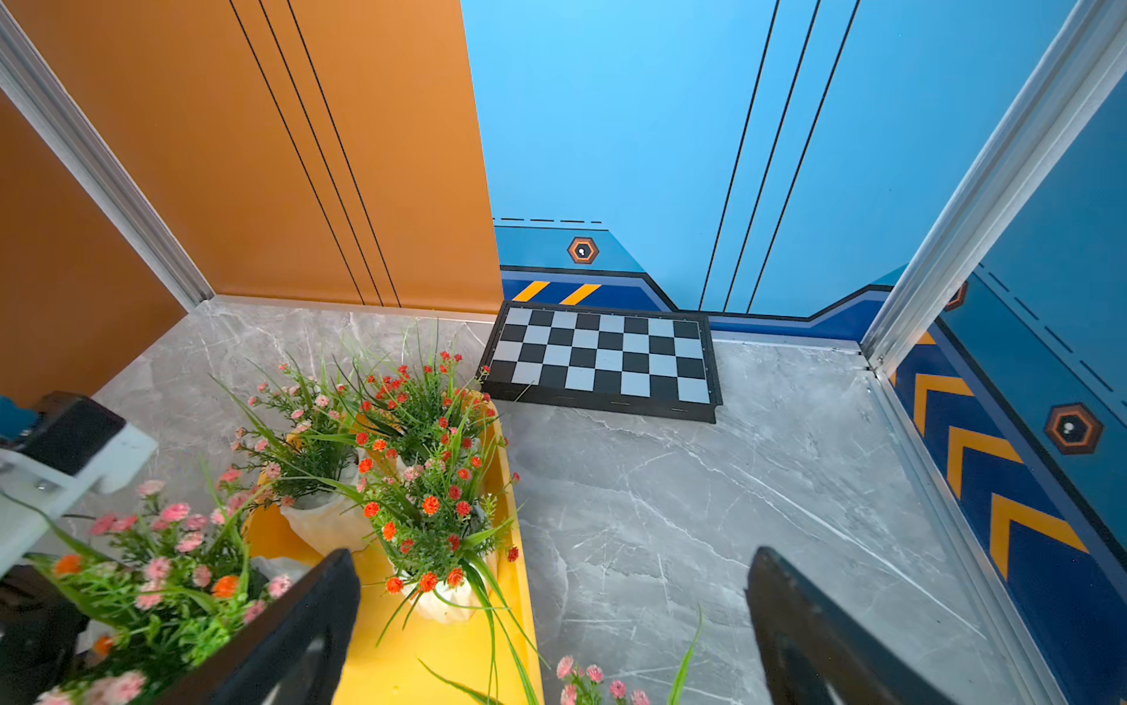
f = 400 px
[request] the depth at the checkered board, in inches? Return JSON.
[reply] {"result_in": 21.6}
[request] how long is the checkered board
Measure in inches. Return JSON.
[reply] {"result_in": 12.4}
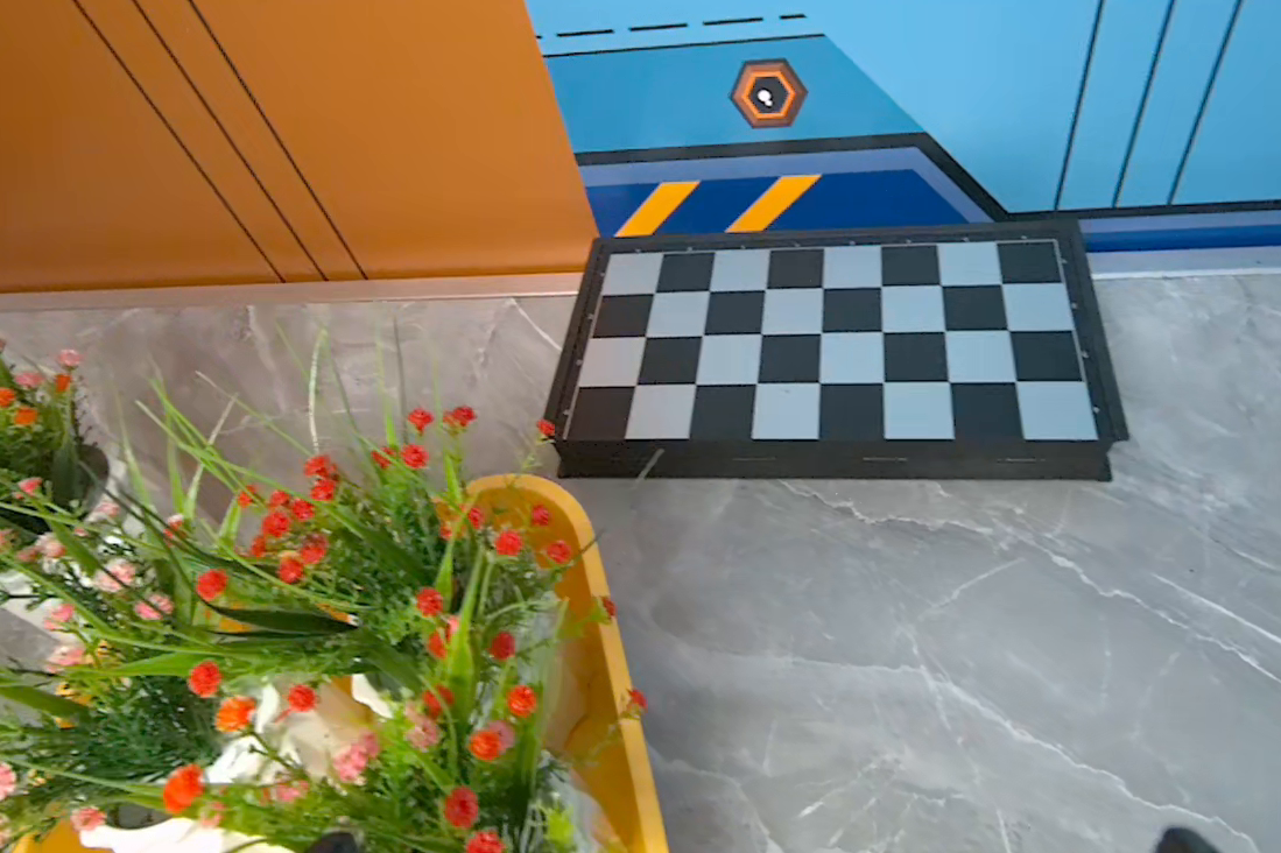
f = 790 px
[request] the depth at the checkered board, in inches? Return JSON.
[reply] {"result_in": 17.7}
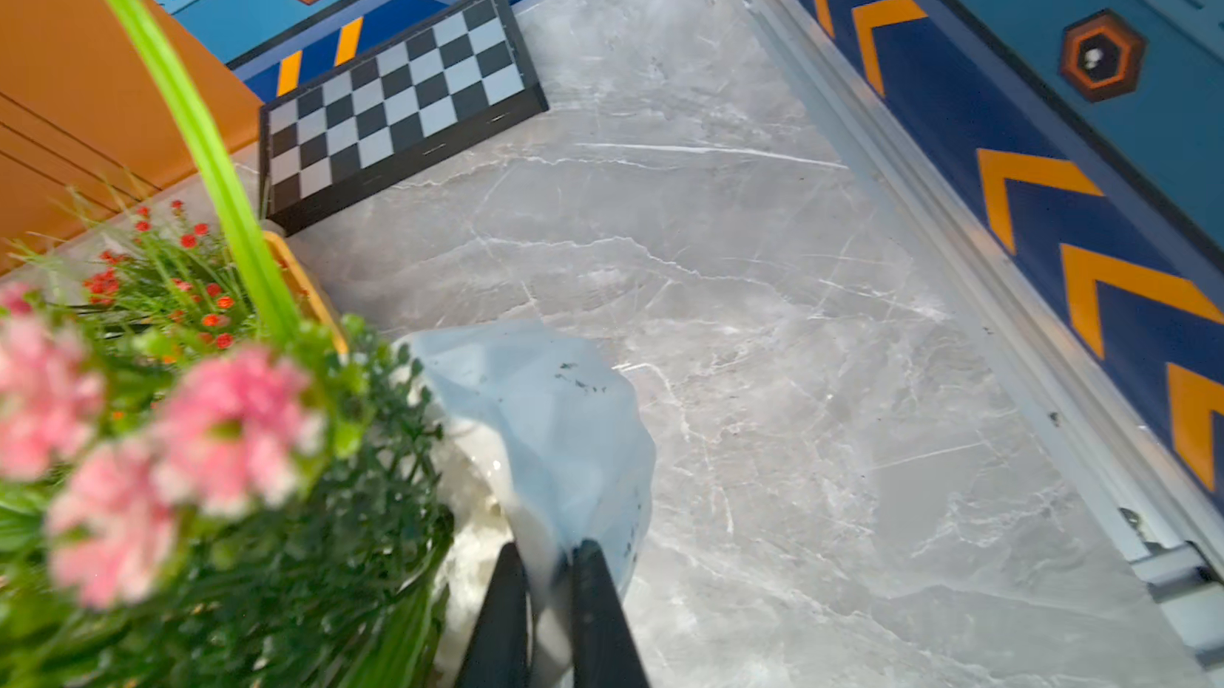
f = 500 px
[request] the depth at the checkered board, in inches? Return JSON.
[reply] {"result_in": 20.1}
